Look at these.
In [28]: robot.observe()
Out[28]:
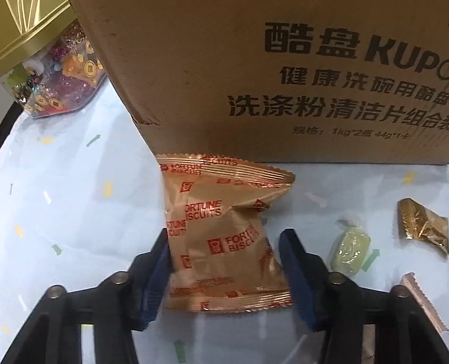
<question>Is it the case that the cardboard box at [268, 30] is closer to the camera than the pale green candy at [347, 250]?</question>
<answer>Yes.</answer>
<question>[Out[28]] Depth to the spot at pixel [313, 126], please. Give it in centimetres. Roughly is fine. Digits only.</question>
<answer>11</answer>
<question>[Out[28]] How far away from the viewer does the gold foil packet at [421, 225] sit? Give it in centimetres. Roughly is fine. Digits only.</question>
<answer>10</answer>
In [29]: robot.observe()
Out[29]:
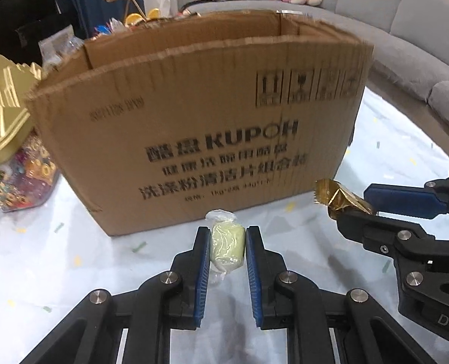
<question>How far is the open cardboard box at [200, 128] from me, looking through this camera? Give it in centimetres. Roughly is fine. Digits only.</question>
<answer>14</answer>
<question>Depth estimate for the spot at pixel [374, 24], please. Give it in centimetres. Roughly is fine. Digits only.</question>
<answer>115</answer>
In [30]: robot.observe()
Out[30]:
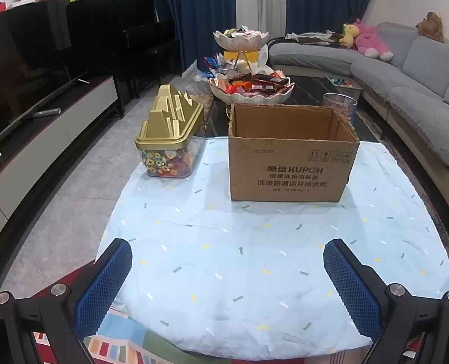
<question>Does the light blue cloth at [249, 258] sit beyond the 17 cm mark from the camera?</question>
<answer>Yes.</answer>
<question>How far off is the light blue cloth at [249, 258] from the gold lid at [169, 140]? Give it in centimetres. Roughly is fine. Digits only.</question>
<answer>29</answer>
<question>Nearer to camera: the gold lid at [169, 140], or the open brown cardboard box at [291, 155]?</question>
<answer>open brown cardboard box</answer>
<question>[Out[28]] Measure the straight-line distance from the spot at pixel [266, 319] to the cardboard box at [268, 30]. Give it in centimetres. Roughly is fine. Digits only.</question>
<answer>13</answer>
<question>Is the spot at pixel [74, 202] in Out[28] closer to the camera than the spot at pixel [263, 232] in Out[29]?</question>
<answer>Yes.</answer>
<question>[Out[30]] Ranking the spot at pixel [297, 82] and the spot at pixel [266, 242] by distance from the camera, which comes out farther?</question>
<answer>spot at pixel [297, 82]</answer>
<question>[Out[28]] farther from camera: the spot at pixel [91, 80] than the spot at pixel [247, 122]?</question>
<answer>Yes.</answer>
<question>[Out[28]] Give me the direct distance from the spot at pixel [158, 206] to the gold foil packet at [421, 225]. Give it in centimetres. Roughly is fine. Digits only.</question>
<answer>16</answer>
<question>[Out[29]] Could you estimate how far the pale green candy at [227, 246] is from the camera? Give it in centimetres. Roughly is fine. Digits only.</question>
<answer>12</answer>
